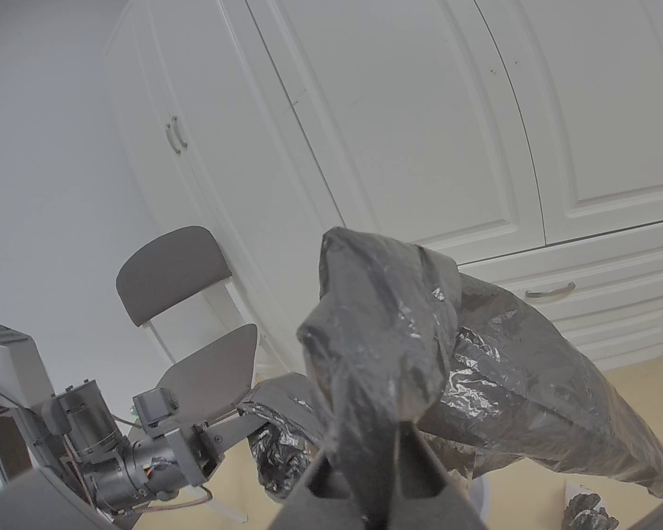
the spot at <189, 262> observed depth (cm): 69.9
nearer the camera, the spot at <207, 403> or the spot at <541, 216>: spot at <541, 216>
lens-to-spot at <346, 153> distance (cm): 46.8
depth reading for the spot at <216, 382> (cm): 50.6
